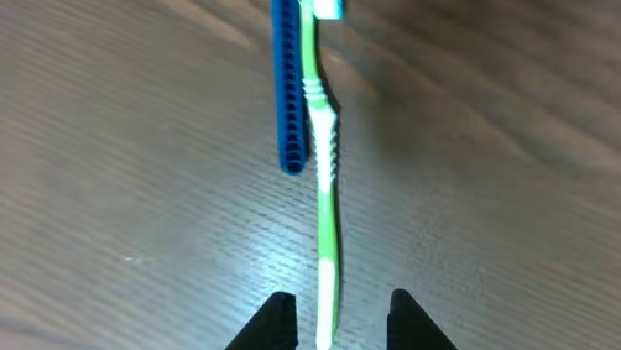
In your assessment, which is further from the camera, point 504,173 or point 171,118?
point 171,118

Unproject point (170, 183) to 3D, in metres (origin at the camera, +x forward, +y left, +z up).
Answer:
(0.205, 0.070, -0.004)

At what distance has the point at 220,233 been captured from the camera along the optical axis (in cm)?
20.4

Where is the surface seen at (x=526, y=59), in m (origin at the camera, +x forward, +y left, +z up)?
(0.170, -0.095, 0.050)

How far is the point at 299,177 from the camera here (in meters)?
0.194

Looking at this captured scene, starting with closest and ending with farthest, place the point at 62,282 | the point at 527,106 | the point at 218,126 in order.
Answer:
the point at 527,106 < the point at 218,126 < the point at 62,282

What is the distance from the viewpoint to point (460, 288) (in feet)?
0.622

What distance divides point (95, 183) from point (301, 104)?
0.116 meters

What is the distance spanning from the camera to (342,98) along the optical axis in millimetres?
185

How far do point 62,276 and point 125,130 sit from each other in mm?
89

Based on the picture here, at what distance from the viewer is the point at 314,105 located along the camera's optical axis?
0.178 metres

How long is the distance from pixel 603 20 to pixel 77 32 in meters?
0.242

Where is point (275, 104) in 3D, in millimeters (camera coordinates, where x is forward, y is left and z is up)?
(190, 16, 33)

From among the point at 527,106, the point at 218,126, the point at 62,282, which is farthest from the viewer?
the point at 62,282

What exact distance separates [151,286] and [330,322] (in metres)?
0.096

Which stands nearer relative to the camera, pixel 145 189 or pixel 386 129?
pixel 386 129

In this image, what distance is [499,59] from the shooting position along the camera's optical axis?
0.563 feet

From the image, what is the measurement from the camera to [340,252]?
196 mm

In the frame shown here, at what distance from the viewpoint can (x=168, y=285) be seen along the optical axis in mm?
213

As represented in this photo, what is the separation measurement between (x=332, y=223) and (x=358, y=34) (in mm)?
87

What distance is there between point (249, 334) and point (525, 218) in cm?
15.4

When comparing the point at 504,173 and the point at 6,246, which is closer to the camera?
the point at 504,173

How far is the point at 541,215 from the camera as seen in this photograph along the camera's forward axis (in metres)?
0.179
